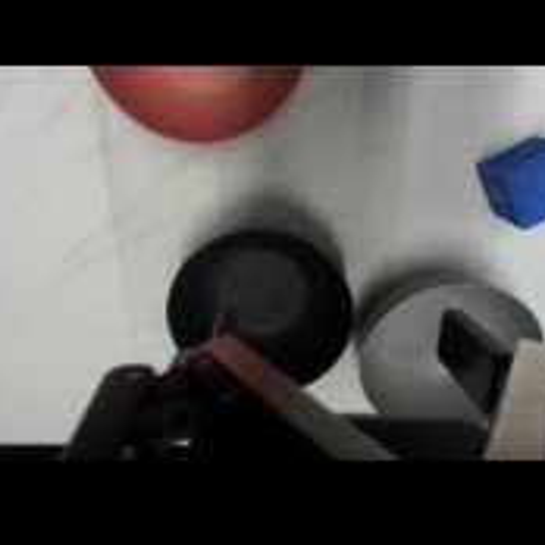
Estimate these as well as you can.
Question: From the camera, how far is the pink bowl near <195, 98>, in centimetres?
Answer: about 33.1 cm

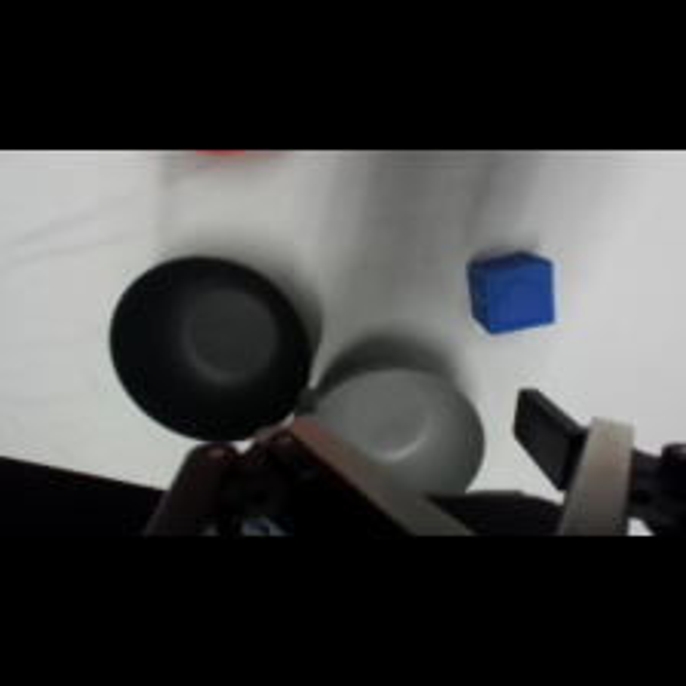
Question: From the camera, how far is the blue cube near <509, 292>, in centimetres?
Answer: about 30.4 cm

